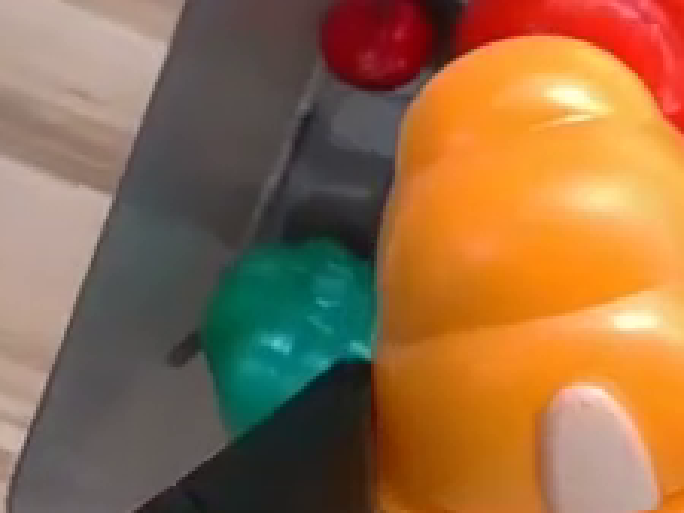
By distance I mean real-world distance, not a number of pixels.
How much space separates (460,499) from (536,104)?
0.038 m

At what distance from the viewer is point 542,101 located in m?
0.093

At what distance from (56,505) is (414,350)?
23.8 cm

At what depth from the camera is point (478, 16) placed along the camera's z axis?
18.8 centimetres

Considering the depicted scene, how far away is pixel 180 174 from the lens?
0.258m

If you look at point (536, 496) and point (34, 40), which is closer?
point (536, 496)

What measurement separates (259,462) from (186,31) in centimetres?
18.0

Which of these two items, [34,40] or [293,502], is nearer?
[293,502]

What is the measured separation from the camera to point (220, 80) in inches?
9.70

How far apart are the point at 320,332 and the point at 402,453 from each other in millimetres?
118

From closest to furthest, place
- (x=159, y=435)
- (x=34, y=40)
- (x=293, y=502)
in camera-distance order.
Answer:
1. (x=293, y=502)
2. (x=34, y=40)
3. (x=159, y=435)

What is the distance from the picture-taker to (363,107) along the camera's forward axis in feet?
0.785

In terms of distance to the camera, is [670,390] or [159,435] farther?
[159,435]

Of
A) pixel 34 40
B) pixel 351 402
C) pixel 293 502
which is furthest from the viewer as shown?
pixel 34 40

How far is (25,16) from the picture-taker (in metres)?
0.254

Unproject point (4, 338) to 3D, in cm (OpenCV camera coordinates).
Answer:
(-9.1, 2.2, 28.9)

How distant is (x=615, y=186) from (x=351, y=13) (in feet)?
0.450

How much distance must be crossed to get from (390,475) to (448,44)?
0.148 metres

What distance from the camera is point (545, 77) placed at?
0.309 feet

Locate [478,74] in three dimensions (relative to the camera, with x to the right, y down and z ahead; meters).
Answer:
(0.014, -0.018, 0.097)

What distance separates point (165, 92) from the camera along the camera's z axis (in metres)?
0.251

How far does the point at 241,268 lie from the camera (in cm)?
22.5

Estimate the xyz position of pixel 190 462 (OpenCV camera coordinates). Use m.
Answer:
(-0.041, 0.058, 0.288)
